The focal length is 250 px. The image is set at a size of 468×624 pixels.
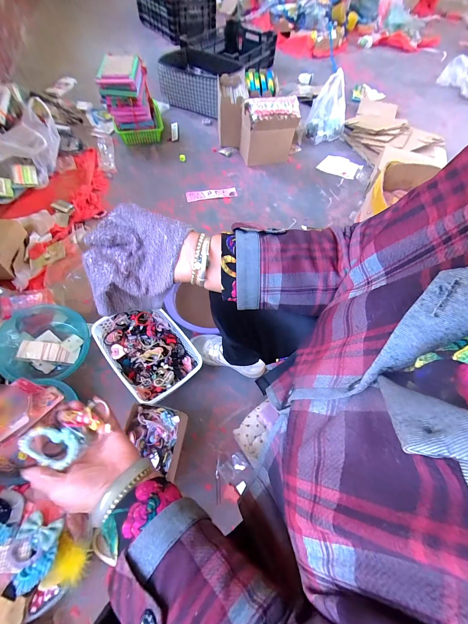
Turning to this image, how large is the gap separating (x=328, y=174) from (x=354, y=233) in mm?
1235

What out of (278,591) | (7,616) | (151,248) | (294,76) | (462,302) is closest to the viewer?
(462,302)

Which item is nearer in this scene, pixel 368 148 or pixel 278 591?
pixel 278 591

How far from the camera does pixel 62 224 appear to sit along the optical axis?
1.043 metres

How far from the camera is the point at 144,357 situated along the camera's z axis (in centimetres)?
70.7

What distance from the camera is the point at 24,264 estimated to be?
91.8cm

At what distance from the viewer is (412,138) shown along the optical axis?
1.362 meters

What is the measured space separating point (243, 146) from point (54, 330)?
1.167m

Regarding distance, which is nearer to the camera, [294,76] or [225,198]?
[225,198]

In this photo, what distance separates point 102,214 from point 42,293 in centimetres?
44.3

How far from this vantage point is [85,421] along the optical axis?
12.55 inches

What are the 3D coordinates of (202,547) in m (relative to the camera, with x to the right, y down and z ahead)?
(-0.029, 0.214, 0.228)

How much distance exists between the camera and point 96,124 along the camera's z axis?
143.8 cm

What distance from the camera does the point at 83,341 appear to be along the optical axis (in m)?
0.769

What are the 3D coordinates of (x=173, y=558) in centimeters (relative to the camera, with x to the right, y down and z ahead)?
(-5.3, 21.4, 21.8)

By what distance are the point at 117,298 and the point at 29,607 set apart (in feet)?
2.037

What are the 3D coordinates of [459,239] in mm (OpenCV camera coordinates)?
(153, -49, 170)

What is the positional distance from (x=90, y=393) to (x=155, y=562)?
0.627 m

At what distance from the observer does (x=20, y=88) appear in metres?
1.472

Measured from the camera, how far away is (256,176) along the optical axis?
125.1 cm

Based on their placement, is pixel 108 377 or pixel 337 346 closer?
pixel 337 346

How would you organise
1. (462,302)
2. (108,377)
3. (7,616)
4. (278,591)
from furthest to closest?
(108,377) → (7,616) → (278,591) → (462,302)

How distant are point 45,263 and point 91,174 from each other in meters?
0.517
